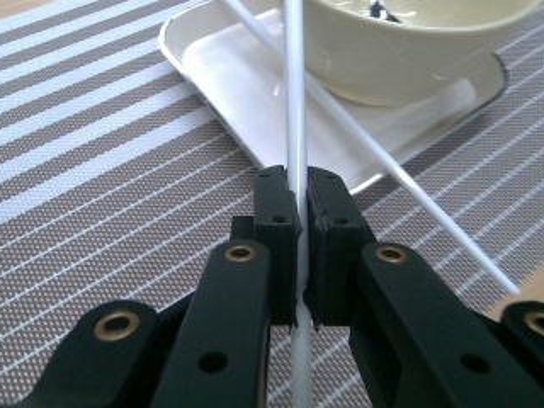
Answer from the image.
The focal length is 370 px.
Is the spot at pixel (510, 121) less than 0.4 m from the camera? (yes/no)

Yes.

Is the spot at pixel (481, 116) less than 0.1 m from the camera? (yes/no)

No.

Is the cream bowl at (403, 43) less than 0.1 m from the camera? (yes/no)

No.

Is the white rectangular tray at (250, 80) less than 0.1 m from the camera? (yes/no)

No.

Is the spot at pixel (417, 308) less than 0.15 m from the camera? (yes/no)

Yes.

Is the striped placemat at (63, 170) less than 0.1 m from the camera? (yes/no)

No.

